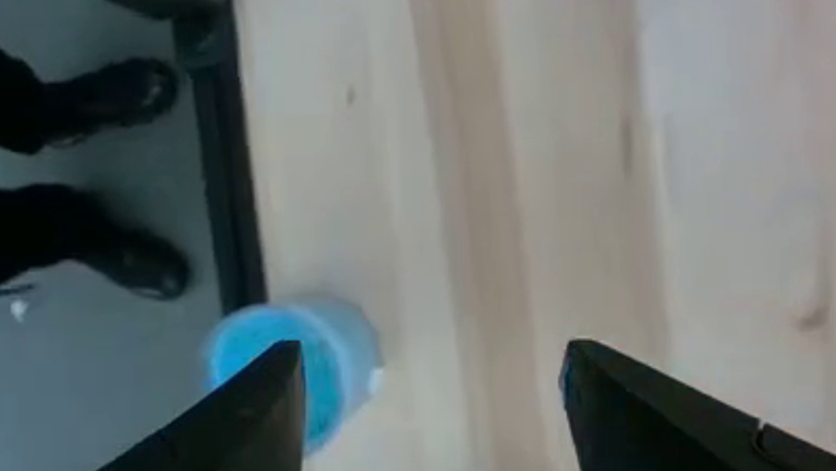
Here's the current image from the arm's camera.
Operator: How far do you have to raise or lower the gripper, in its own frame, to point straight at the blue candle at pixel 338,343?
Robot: 4.6cm down
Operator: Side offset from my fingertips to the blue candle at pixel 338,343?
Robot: 2.5cm left
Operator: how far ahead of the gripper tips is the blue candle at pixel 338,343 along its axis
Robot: 10.0cm
